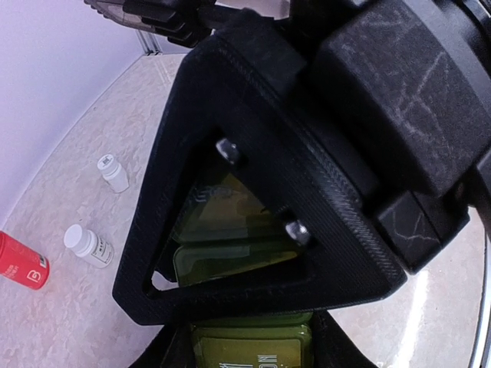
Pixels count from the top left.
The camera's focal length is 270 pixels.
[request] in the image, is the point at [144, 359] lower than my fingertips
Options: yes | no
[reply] yes
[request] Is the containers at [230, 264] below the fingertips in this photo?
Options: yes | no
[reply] no
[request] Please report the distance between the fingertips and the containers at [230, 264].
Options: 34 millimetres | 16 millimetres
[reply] 34 millimetres
